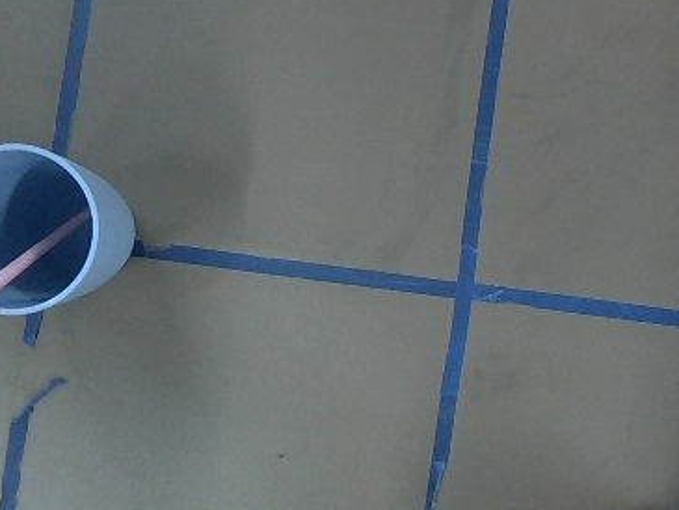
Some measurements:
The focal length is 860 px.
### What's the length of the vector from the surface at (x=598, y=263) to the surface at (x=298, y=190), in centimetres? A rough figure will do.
about 18 cm

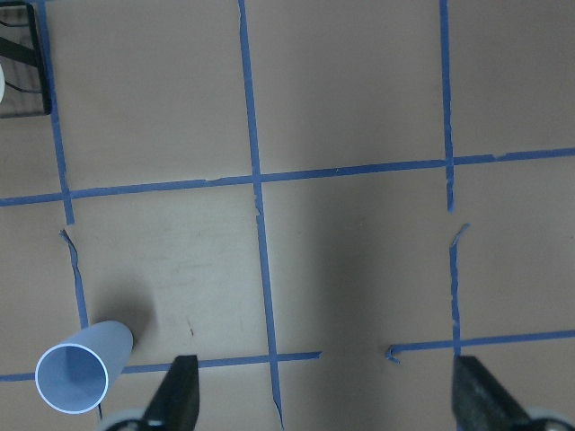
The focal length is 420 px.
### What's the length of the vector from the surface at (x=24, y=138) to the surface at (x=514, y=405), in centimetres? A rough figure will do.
about 58 cm

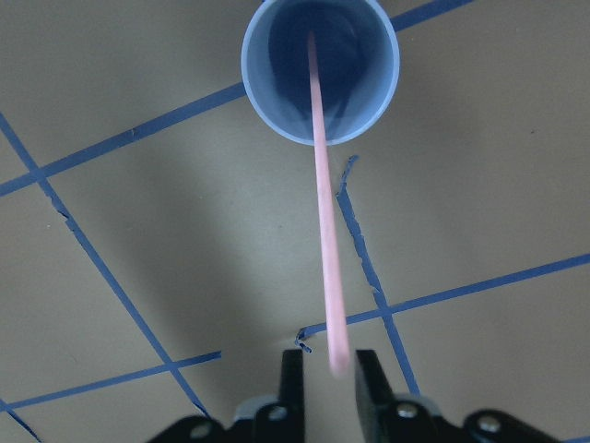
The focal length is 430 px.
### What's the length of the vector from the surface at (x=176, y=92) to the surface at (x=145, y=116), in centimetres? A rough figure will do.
about 3 cm

